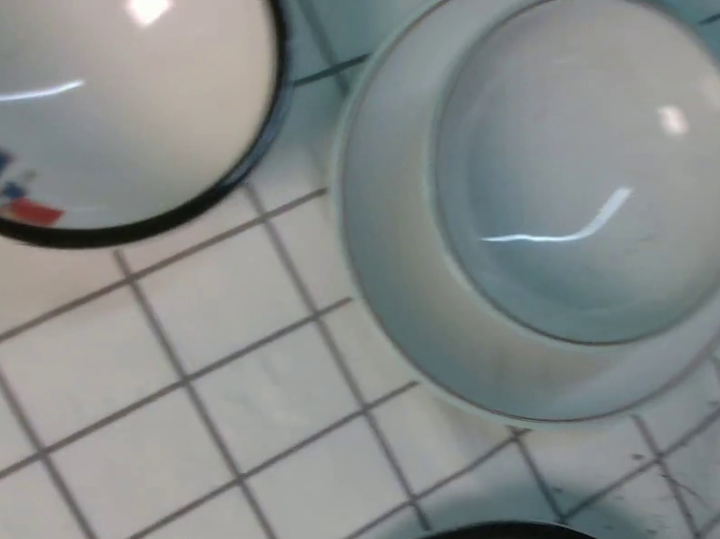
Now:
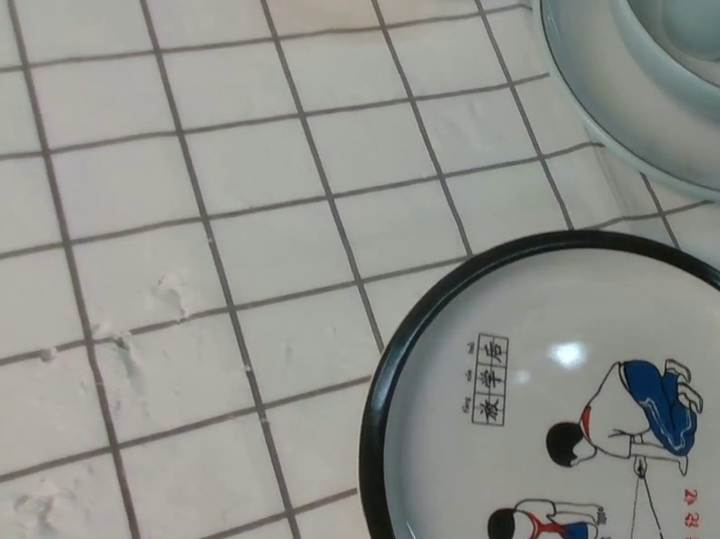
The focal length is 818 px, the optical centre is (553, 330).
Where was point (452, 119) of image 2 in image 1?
[244, 391]
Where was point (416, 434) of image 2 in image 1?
out of view
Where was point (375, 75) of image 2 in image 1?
[131, 359]
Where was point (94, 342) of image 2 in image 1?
out of view
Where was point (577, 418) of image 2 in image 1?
out of view
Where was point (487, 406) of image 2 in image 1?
out of view
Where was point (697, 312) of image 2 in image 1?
out of view
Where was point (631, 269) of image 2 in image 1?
out of view
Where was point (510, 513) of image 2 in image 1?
out of view
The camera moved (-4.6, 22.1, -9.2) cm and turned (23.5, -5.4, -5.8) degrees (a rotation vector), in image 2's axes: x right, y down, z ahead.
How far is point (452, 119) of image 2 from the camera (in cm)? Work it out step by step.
In image 1: (244, 391)
Lens distortion: small
Without the rotation = (244, 391) rotated by (-23.5, 5.4, 5.8) degrees = (277, 719)
Shift in y = 719 − 119 = 600 px
Pixels from centre = 719 − 330 = 389 px
Depth = (focal length × move down − pixels from centre × move ahead) / shift = (818 × 22.1 − 389 × (-9.2)) / 600 = (18077.8 − (-3578.8)) / 600 = 21656.6 / 600 = 36.1 cm
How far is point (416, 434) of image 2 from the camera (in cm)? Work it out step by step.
In image 1: out of view, so can't triangulate
Depth ≈ 29.5 cm
